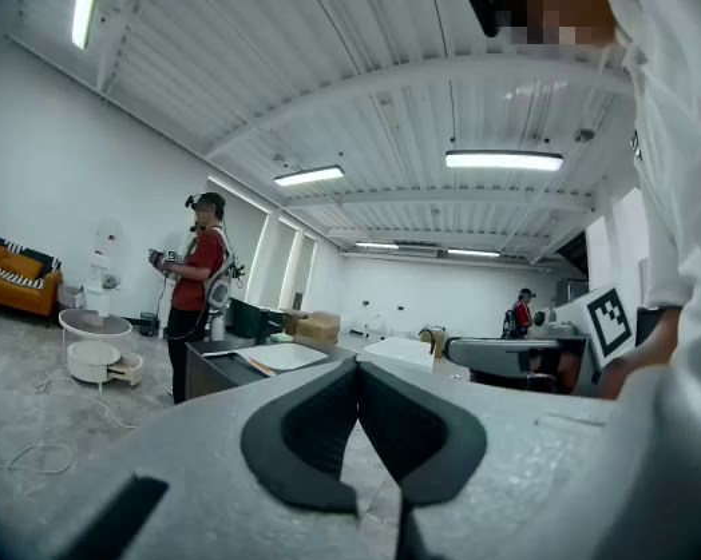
### I'm wondering how far the spot at pixel 202,203 is from the spot at pixel 412,157.
1. 3.8 m 2. 2.3 m
2.

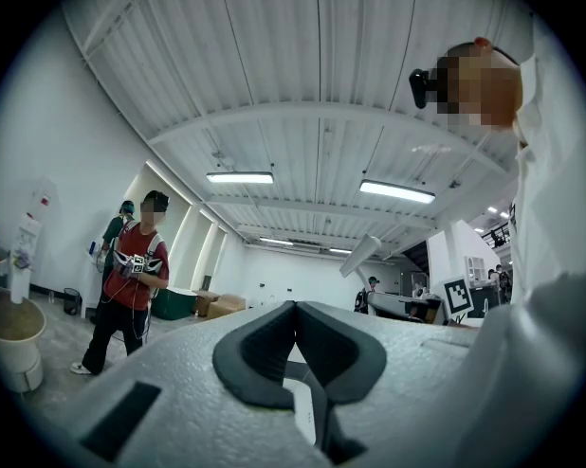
### I'm wondering how far the spot at pixel 258,277 is from the spot at pixel 247,239.
1. 2.4 m 2. 7.7 m 3. 4.3 m 4. 1.4 m
4.

